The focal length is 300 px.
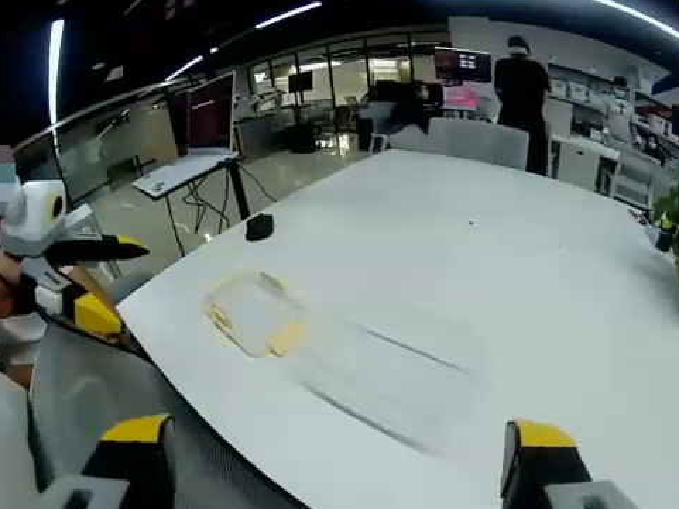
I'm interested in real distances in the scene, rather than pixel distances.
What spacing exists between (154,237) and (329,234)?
8.001 feet

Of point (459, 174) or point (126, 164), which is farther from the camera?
point (126, 164)

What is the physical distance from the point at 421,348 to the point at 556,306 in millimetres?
239

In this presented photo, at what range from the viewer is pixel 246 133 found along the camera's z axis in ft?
13.521

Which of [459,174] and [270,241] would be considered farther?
[459,174]

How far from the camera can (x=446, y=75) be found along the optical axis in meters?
2.401

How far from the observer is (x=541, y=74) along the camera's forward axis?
1.589 meters

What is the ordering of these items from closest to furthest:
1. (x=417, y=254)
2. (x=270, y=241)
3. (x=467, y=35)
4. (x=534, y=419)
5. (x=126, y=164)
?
(x=534, y=419)
(x=417, y=254)
(x=270, y=241)
(x=467, y=35)
(x=126, y=164)

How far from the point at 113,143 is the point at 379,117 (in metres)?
4.717

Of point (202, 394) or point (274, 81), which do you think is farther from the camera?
point (274, 81)

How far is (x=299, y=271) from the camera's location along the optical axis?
501mm

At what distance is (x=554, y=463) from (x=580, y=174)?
114.74 inches

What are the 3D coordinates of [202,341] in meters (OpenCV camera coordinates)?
(-0.192, 0.121, 0.373)

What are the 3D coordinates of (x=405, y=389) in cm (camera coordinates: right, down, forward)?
(7.2, 14.4, 29.0)

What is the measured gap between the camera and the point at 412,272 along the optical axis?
1.542 feet

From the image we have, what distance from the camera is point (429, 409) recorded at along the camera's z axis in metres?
0.266

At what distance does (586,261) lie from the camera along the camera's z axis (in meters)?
0.449

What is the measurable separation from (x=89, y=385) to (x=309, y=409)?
24.8 cm

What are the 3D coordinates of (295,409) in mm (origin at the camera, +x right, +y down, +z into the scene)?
(-46, 163, 281)

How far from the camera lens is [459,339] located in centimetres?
34.2

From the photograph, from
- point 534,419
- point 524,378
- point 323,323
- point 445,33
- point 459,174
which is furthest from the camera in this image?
point 445,33

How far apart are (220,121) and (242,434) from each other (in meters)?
0.772

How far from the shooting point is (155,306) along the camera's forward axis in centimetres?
44.9
